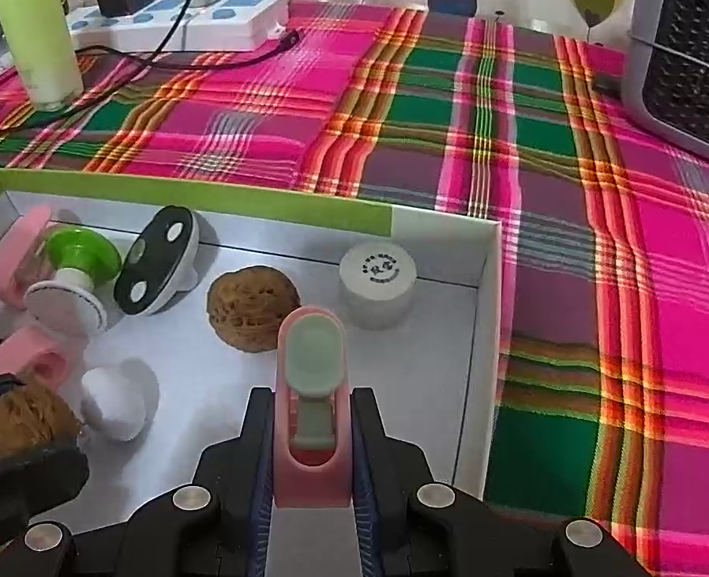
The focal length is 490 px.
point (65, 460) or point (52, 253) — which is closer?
point (65, 460)

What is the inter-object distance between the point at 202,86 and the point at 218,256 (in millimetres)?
163

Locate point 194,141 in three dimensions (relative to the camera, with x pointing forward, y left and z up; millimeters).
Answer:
(251, 88, 82)

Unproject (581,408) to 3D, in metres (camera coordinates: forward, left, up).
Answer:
(0.152, -0.079, -0.041)

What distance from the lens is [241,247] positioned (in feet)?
0.631

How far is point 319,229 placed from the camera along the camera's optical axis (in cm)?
17.6

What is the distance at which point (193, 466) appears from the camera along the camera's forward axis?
14.2cm

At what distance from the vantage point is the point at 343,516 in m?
0.133

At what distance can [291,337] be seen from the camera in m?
0.118

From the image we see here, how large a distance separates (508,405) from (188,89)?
0.896 feet

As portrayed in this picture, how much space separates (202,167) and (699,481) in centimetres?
26.3

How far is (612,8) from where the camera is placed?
0.346m

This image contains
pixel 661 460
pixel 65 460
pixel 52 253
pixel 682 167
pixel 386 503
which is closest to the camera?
pixel 386 503

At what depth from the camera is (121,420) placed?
13.8cm

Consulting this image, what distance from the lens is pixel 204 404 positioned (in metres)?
0.155

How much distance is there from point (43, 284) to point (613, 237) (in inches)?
9.41

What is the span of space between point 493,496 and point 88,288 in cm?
15.6

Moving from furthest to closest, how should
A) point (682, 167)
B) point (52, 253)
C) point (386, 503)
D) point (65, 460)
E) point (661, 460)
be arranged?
point (682, 167) → point (52, 253) → point (661, 460) → point (65, 460) → point (386, 503)

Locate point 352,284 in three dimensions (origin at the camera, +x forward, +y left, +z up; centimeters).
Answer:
(16.1, 0.1, 0.1)

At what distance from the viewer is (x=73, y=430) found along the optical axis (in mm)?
111

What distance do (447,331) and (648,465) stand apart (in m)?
0.090

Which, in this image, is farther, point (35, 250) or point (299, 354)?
point (35, 250)

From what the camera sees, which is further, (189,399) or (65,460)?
(189,399)
